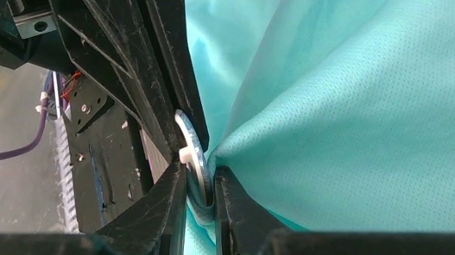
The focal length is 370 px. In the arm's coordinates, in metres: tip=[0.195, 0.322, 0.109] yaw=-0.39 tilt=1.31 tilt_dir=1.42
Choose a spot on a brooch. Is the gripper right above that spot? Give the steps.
Brooch: at (192, 153)
Spot straight below the gripper: (295, 196)
Error right in the picture ≈ 0.008 m (measured in the arm's xy plane; from this camera angle, the point appears left of the landing spot)
Error up in the picture ≈ 0.004 m
Picture right, in the arm's axes = (cos(yaw), sin(yaw)) = (cos(-0.39), sin(-0.39)) = (0.925, -0.380)
Picture up, in the arm's axes = (-sin(yaw), cos(yaw)) = (0.380, 0.925)
Move = error right × picture right + error up × picture up = 0.008 × (0.925, -0.380) + 0.004 × (0.380, 0.925) = (0.009, 0.001) m
Target = tip + move = (0.195, 0.322) + (0.009, 0.001) = (0.204, 0.323) m
Distance to move = √(0.009² + 0.001²) = 0.009 m
Lined up (within 0.02 m)? 0.009 < 0.02, so yes
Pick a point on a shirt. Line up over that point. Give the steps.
Shirt: at (376, 95)
Spot straight below the gripper: (295, 196)
Error right in the picture ≈ 0.050 m
Error up in the picture ≈ 0.047 m
Picture right, in the arm's axes = (cos(yaw), sin(yaw)) = (cos(-0.39), sin(-0.39)) = (0.925, -0.380)
Picture up, in the arm's axes = (-sin(yaw), cos(yaw)) = (0.380, 0.925)
Move = error right × picture right + error up × picture up = 0.050 × (0.925, -0.380) + 0.047 × (0.380, 0.925) = (0.064, 0.024) m
Target = tip + move = (0.195, 0.322) + (0.064, 0.024) = (0.259, 0.346) m
Distance to move = √(0.064² + 0.024²) = 0.068 m
Lined up before moving (within 0.02 m)? 0.068 ≥ 0.02, so no
